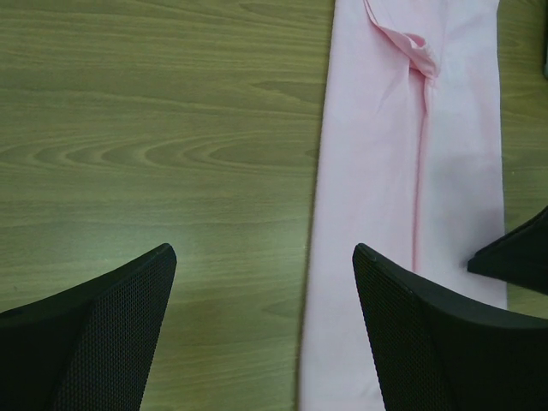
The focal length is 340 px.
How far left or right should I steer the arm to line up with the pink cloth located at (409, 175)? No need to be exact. Right by 15cm.
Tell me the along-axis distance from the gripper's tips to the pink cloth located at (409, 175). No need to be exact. Around 18cm.
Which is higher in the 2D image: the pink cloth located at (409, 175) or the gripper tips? The pink cloth located at (409, 175).
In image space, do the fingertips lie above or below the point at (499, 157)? Below.
